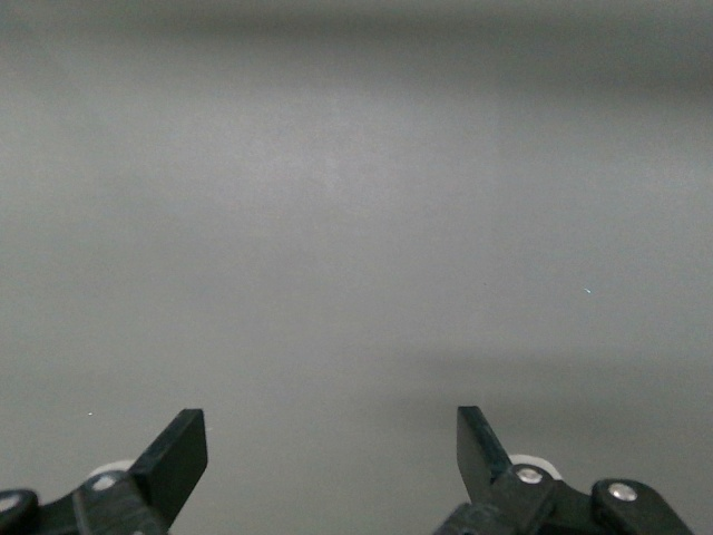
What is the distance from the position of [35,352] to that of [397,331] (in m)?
0.534

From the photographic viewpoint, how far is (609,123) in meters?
0.531

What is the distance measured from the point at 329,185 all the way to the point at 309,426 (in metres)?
0.333

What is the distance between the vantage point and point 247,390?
23.90 inches

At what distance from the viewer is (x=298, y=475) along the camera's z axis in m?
0.611

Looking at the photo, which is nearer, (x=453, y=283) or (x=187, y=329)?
(x=453, y=283)

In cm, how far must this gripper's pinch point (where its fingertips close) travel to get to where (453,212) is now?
43.9

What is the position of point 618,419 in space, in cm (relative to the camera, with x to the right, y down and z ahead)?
(34.0, 19.3, 56.1)

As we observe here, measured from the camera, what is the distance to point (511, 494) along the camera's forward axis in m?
0.100

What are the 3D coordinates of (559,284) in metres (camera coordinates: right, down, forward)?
(0.257, 0.016, 0.554)

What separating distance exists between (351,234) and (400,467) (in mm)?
328

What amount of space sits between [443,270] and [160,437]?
18.57 inches

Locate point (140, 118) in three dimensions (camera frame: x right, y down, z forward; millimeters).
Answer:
(-300, -210, 587)

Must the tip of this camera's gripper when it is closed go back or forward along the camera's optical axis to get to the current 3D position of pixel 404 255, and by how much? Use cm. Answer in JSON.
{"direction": "forward", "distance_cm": 40.6}

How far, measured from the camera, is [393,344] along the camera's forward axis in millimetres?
581

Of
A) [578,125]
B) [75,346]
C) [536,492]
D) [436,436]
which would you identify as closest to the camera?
[536,492]

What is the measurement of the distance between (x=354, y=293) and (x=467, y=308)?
5.89 inches

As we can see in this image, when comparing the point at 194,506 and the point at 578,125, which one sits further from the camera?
the point at 194,506

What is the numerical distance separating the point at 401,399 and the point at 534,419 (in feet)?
0.582

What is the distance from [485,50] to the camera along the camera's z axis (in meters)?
0.538

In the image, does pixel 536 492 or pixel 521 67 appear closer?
pixel 536 492

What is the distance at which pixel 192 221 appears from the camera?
593mm

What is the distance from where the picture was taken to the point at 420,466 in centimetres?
59.3

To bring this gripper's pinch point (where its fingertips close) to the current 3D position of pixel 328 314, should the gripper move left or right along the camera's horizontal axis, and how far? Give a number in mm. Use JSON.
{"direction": "left", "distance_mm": 33}

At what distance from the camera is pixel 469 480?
13.5 cm

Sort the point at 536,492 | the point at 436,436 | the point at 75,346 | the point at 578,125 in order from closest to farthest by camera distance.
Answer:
the point at 536,492 < the point at 578,125 < the point at 436,436 < the point at 75,346

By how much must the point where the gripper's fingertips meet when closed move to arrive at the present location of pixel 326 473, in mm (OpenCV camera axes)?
(-36, 221, 442)
